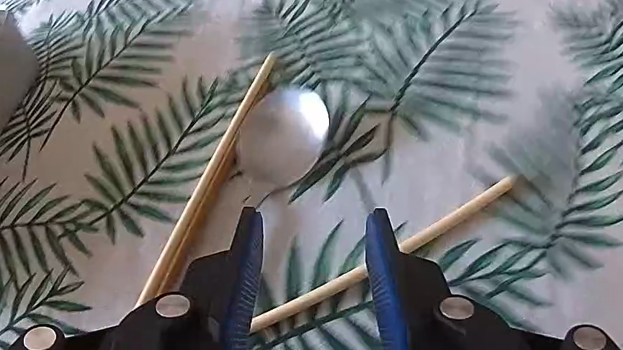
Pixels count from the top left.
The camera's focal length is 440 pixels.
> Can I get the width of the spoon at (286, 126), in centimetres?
5
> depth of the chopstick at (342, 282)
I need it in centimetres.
17
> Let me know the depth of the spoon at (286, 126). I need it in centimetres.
21
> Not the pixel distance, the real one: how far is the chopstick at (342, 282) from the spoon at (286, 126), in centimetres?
8
